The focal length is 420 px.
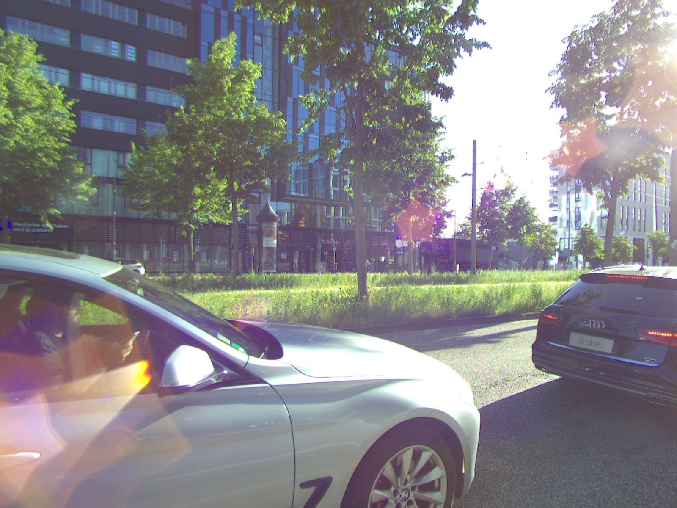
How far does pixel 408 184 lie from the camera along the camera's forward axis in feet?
74.3

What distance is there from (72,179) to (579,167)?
30.1 metres

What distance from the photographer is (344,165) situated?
8695 millimetres

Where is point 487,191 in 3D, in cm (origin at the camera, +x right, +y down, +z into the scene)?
(1538, -617, 4251)

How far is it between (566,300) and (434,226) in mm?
35572

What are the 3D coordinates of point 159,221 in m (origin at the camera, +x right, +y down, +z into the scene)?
(-17.37, -3.04, 41.30)

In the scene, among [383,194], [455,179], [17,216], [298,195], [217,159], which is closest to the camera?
[217,159]

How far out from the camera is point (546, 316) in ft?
15.4

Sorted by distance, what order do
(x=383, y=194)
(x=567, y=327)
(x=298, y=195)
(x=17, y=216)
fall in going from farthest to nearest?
1. (x=298, y=195)
2. (x=17, y=216)
3. (x=383, y=194)
4. (x=567, y=327)

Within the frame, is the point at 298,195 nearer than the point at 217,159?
No

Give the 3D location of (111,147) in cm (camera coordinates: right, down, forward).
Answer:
(-2083, -942, 3931)

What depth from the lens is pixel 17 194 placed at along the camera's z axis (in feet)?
78.4

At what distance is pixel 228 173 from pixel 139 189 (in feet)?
39.4

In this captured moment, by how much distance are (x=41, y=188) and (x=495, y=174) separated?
126ft

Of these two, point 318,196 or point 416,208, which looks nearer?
point 416,208

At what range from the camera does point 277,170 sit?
19181 mm

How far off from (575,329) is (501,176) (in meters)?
42.1

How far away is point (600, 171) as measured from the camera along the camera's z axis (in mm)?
14830

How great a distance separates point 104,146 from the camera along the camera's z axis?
39.0 metres

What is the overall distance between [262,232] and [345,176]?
21.0 meters

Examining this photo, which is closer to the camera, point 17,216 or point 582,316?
point 582,316

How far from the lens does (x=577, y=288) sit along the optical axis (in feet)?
15.0

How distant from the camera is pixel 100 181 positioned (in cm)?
3898
